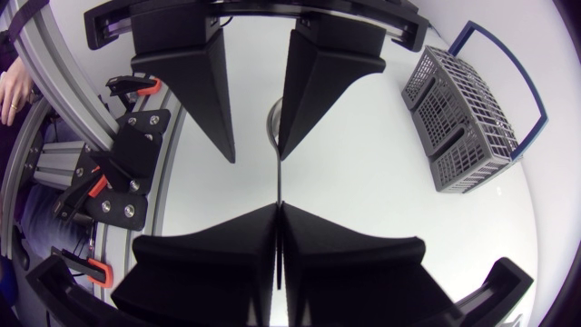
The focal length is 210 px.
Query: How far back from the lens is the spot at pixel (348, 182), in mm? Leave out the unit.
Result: 251
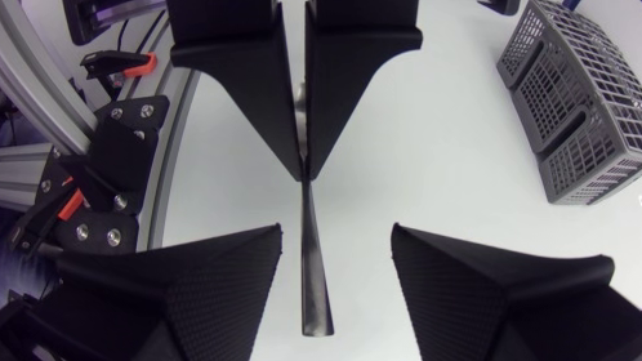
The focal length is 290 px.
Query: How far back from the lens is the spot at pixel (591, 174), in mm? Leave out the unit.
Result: 179
